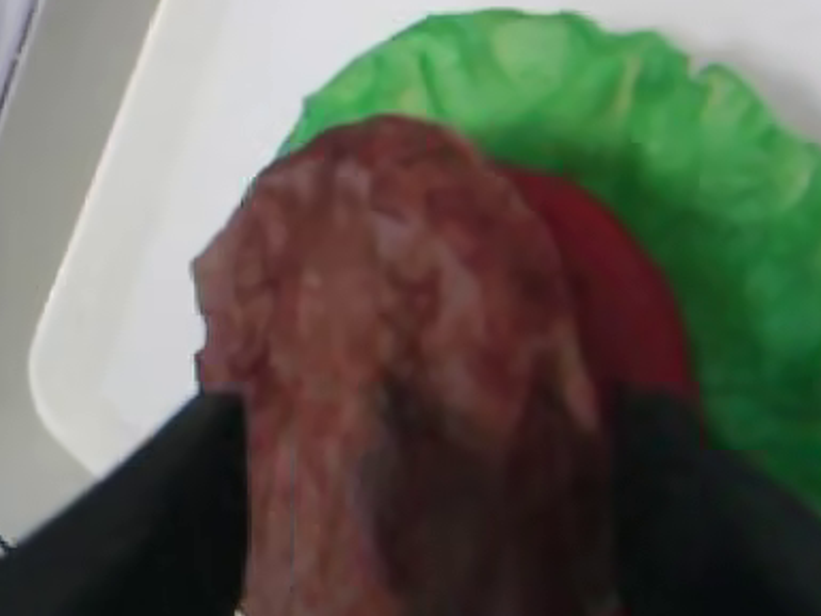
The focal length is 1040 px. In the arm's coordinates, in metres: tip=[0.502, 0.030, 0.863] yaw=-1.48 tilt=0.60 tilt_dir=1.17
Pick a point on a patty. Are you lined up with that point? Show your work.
Patty: pixel (404, 514)
Where the gripper would land, going straight down: (428, 459)
Gap right in the picture ≈ 0.004 m
Gap up in the picture ≈ -0.001 m
Picture right, in the arm's axes = (cos(yaw), sin(yaw)) = (cos(-1.48), sin(-1.48)) = (0.091, -0.996)
Picture up, in the arm's axes = (-sin(yaw), cos(yaw)) = (0.996, 0.091)
Move = gap right × picture right + gap up × picture up = 0.004 × (0.091, -0.996) + (-0.001) × (0.996, 0.091) = (-0.001, -0.004) m
Goal = tip + move = (0.502, 0.030) + (-0.001, -0.004) = (0.501, 0.026) m
Distance to move = √((-0.001)² + (-0.004)²) = 0.004 m
Lined up (within 0.02 m)? 0.004 < 0.02, so yes
